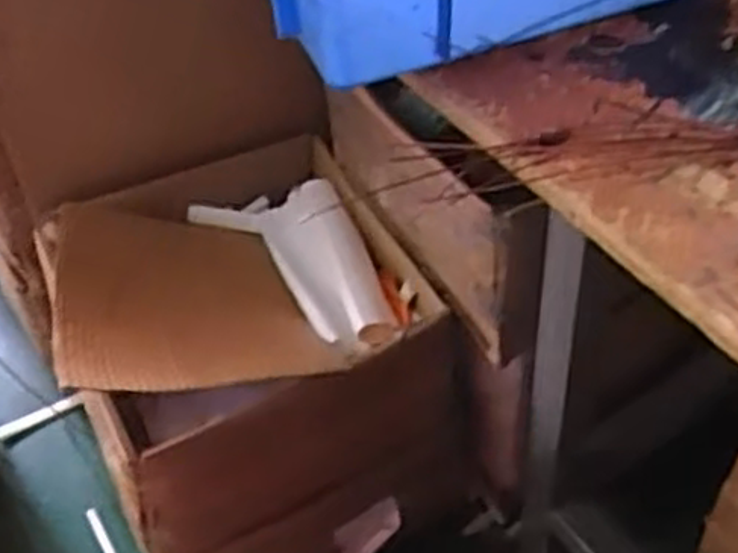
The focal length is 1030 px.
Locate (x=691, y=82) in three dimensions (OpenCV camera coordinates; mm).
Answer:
(153, -91, 473)

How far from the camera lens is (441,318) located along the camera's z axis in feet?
3.041

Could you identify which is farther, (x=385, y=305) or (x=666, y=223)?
(x=385, y=305)

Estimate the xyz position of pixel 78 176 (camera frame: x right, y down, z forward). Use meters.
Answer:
(-0.304, -0.105, 1.077)

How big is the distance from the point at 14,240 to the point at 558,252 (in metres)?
0.646

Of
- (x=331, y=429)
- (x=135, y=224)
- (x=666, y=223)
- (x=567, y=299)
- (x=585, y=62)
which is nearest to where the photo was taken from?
(x=666, y=223)

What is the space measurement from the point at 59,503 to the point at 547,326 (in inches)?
27.77

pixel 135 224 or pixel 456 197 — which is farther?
pixel 135 224

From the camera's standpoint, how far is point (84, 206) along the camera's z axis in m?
1.068

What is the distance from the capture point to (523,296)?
0.828m

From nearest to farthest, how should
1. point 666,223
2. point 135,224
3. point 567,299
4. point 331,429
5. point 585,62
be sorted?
point 666,223 → point 585,62 → point 567,299 → point 331,429 → point 135,224

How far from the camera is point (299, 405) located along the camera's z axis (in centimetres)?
89.4

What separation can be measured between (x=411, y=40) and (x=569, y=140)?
8.7 cm

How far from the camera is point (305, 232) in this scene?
1074mm

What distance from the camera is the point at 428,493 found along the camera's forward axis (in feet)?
3.687

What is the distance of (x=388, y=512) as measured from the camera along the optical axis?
1084 mm

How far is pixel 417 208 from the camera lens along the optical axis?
2.827 feet

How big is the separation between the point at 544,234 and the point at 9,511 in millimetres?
817

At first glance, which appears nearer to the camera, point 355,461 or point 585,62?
point 585,62

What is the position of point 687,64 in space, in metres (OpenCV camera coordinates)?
(0.153, -0.101, 0.480)

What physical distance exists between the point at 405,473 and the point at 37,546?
1.595ft

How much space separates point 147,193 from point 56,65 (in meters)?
0.176

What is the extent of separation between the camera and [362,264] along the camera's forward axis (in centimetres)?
103.6
